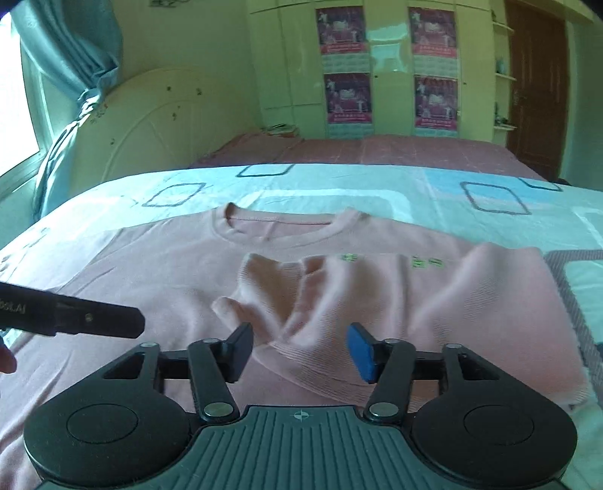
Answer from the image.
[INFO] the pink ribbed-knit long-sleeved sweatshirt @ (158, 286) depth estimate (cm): 27
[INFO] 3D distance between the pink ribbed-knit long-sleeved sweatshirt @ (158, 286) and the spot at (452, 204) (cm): 39
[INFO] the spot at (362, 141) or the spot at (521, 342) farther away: spot at (362, 141)
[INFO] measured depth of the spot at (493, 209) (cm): 34
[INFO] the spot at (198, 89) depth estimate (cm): 140
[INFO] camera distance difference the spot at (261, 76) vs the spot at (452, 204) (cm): 174
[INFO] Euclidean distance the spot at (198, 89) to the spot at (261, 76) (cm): 95
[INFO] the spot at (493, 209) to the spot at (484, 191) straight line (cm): 6
